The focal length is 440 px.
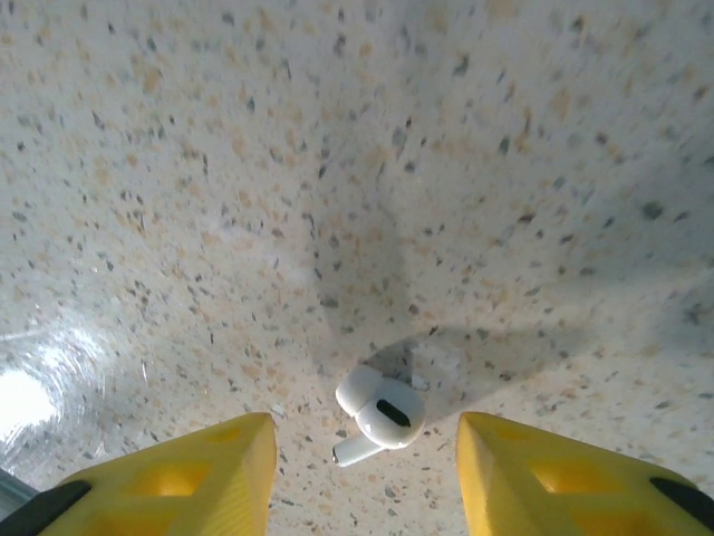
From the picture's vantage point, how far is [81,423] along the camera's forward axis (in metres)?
0.14

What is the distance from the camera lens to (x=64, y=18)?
9.7 centimetres

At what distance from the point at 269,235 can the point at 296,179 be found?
15 mm

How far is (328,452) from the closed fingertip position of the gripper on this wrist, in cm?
3.7

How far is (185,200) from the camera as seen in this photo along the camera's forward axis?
0.11m

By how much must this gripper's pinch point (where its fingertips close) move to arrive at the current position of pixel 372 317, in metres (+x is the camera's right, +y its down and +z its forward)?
(0.002, -0.024, 0.012)

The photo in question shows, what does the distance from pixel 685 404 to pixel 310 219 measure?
9.3cm

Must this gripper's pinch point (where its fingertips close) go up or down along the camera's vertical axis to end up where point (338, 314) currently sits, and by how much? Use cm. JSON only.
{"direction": "up", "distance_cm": 2.4}

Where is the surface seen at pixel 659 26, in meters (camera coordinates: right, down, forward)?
(0.051, -0.042, 0.073)

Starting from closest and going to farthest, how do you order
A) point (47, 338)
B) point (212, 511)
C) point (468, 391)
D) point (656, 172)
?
point (212, 511), point (656, 172), point (468, 391), point (47, 338)

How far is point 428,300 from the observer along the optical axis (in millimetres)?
101

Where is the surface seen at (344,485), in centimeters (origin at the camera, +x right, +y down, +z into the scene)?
(-0.4, 6.2, 12.7)

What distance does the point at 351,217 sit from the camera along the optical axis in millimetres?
98

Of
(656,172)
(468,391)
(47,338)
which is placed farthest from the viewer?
(47,338)

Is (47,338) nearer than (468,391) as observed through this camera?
No

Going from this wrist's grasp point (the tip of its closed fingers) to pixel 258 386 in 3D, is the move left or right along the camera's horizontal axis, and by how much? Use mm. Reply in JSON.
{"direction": "left", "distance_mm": 29}

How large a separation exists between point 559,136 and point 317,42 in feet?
0.17

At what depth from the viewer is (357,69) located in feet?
0.28

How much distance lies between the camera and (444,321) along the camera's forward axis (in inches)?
3.99

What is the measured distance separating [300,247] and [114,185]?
0.167 ft

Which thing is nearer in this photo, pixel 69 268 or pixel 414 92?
pixel 414 92

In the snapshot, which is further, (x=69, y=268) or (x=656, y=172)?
(x=69, y=268)

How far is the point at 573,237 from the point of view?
88mm

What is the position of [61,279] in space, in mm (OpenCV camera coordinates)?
(-85, 2, 124)

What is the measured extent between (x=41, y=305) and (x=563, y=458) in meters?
0.14

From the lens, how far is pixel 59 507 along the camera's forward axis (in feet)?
0.19

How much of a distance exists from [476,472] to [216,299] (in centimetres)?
7.4
